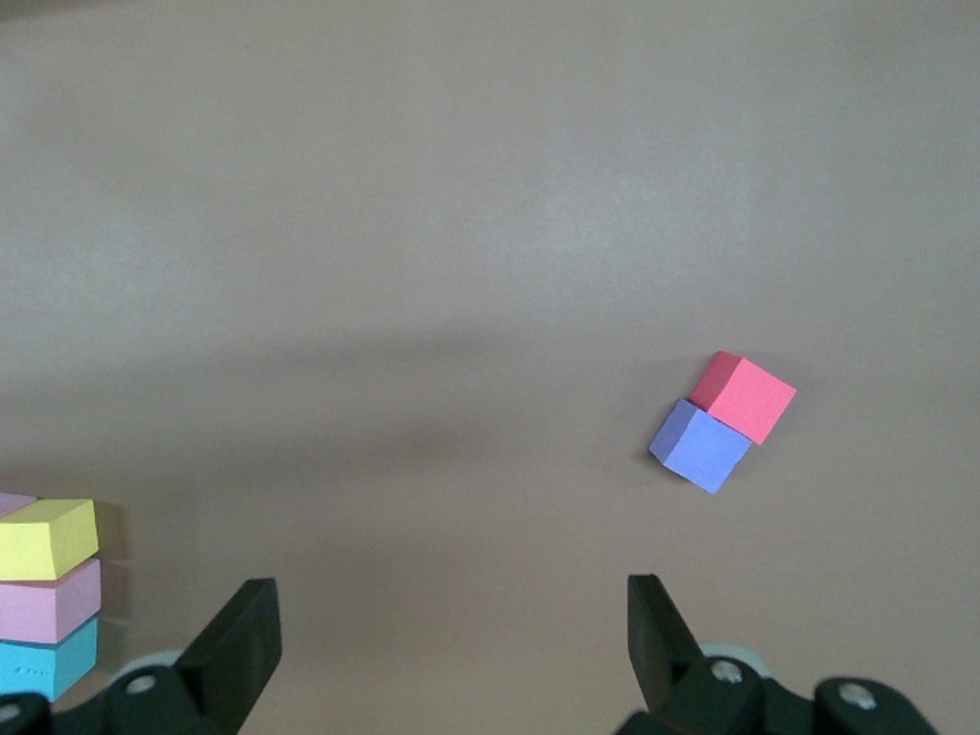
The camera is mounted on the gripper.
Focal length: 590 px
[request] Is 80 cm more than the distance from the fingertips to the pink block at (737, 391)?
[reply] yes
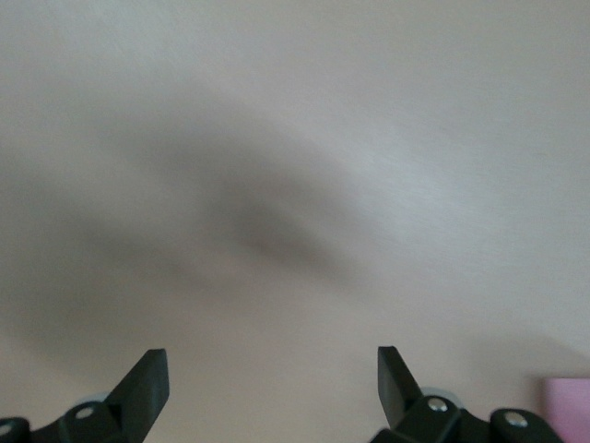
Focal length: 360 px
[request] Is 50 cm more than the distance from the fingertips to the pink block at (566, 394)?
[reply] yes
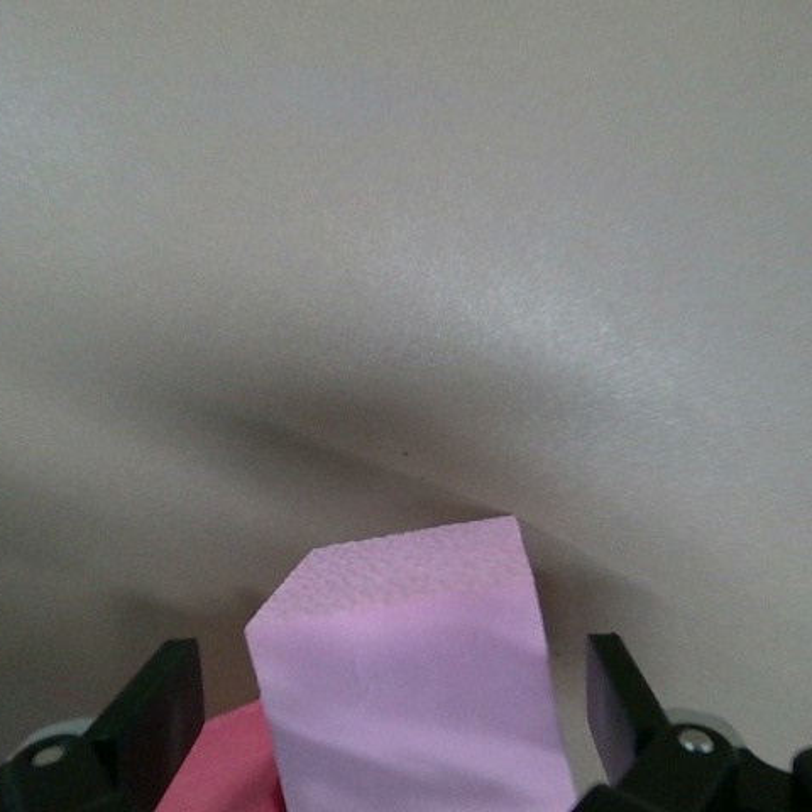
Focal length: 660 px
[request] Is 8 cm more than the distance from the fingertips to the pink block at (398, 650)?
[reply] yes
